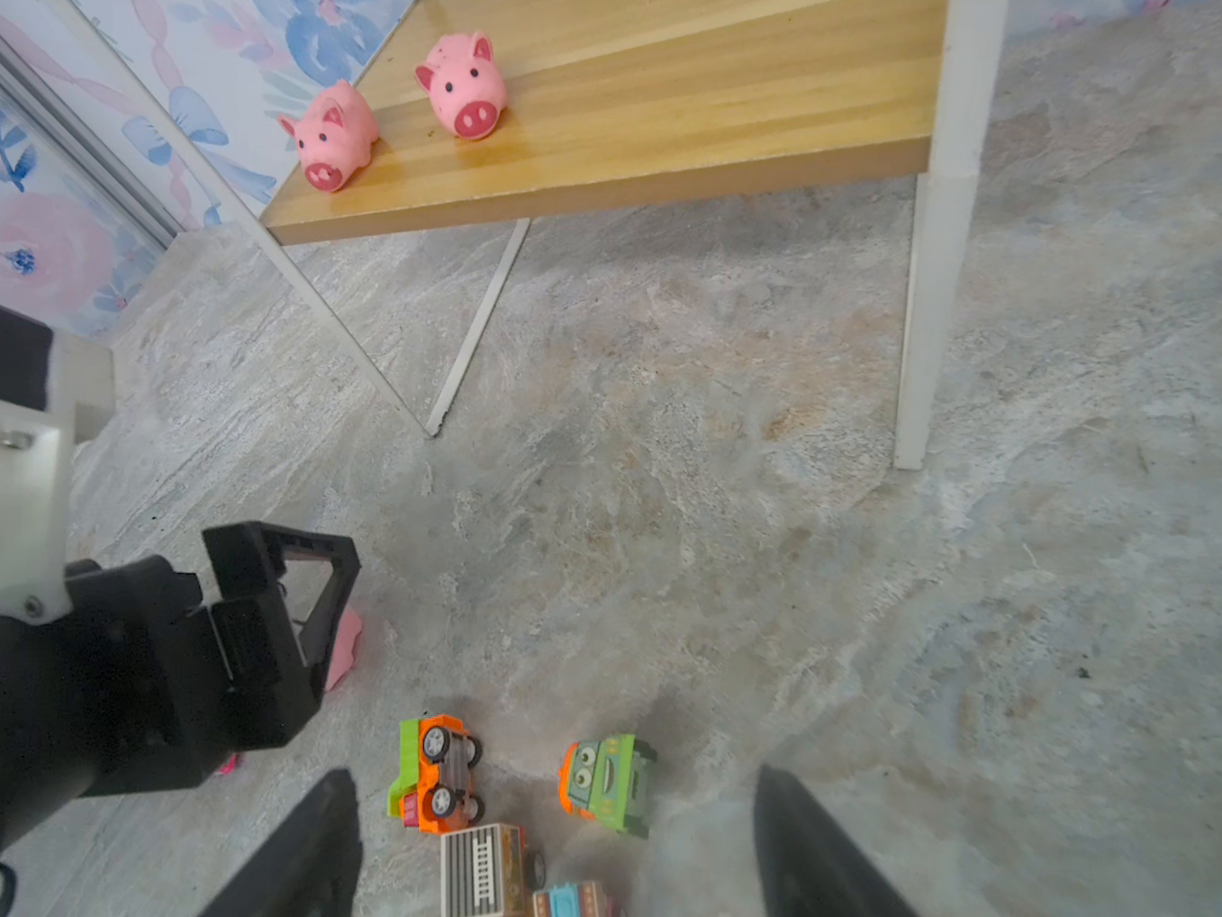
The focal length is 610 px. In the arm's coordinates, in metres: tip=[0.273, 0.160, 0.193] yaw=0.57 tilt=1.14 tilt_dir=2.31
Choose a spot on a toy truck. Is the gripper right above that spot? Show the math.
Toy truck: at (431, 801)
Spot straight below the gripper: (719, 880)
Offset right in the picture ≈ -0.111 m
Offset up in the picture ≈ 0.029 m
Picture right, in the arm's axes = (cos(yaw), sin(yaw)) = (cos(0.57), sin(0.57)) = (0.842, 0.540)
Picture up, in the arm's axes = (-sin(yaw), cos(yaw)) = (-0.540, 0.842)
Move = offset right × picture right + offset up × picture up = -0.111 × (0.842, 0.540) + 0.029 × (-0.540, 0.842) = (-0.109, -0.036) m
Goal = tip + move = (0.273, 0.160) + (-0.109, -0.036) = (0.164, 0.124) m
Length of the move = √((-0.109)² + (-0.036)²) = 0.115 m
Lined up (within 0.02 m)? 0.115 ≥ 0.02, so no
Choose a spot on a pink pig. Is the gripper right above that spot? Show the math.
Pink pig: at (461, 80)
Spot straight below the gripper: (719, 880)
Offset right in the picture ≈ -0.031 m
Offset up in the picture ≈ 0.237 m
Picture right, in the arm's axes = (cos(yaw), sin(yaw)) = (cos(0.57), sin(0.57)) = (0.842, 0.540)
Picture up, in the arm's axes = (-sin(yaw), cos(yaw)) = (-0.540, 0.842)
Move = offset right × picture right + offset up × picture up = -0.031 × (0.842, 0.540) + 0.237 × (-0.540, 0.842) = (-0.154, 0.183) m
Goal = tip + move = (0.273, 0.160) + (-0.154, 0.183) = (0.119, 0.343) m
Length of the move = √((-0.154)² + 0.183²) = 0.239 m
Lined up (within 0.02 m)? 0.239 ≥ 0.02, so no
